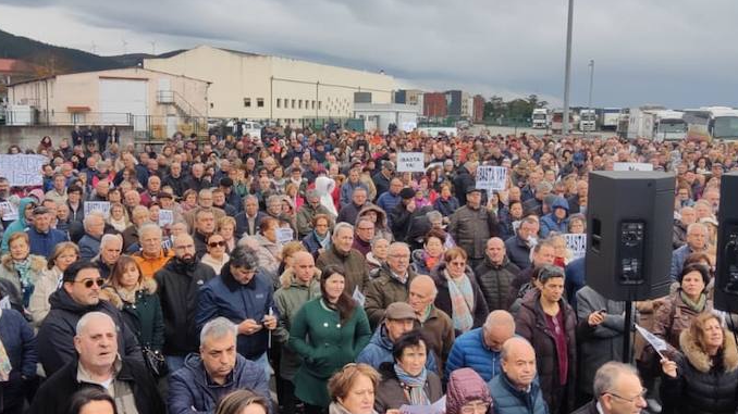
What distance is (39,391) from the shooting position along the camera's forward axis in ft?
11.8

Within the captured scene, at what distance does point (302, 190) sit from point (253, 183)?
1.34 m

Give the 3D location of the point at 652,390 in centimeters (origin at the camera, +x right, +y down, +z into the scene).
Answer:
(234, 151, 561)

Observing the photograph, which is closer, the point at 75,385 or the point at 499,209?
the point at 75,385

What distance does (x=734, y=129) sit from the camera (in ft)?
118

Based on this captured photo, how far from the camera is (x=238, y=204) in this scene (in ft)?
39.0

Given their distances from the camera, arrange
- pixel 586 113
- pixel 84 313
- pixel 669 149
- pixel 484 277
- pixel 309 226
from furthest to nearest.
pixel 586 113 > pixel 669 149 > pixel 309 226 > pixel 484 277 > pixel 84 313

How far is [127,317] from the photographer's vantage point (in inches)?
214

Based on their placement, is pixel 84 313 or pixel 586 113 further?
pixel 586 113

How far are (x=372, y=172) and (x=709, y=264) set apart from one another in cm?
1128

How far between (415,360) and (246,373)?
3.37 ft

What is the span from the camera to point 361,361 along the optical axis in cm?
475

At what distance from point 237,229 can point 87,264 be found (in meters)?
5.25

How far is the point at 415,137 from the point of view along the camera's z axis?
30.4 metres

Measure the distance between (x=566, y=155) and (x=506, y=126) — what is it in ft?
190

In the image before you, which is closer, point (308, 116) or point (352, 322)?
point (352, 322)

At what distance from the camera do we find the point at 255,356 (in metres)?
5.81

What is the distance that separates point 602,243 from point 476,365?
1233 mm

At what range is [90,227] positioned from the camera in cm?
811

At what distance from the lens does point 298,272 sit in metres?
5.90

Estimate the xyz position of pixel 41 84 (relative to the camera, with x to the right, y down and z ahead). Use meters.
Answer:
(-24.04, -9.07, 49.41)

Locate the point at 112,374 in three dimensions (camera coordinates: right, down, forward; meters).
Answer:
(-1.43, 0.93, 3.79)

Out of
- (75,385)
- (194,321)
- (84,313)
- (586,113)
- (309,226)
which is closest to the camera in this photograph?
(75,385)
